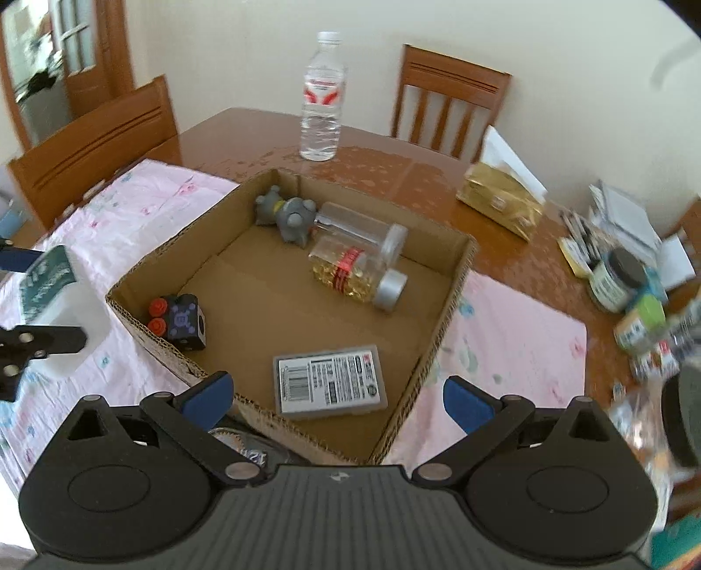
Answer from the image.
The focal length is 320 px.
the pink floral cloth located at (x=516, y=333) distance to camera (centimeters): 32.5
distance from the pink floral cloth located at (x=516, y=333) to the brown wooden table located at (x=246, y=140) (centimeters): 55.5
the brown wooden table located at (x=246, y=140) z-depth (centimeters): 55.1
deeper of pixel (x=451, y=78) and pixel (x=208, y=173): pixel (x=451, y=78)
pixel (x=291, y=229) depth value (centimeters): 34.5
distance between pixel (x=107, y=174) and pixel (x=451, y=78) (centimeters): 106.4
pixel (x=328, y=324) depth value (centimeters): 30.1
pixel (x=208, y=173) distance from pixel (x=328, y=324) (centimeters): 35.6
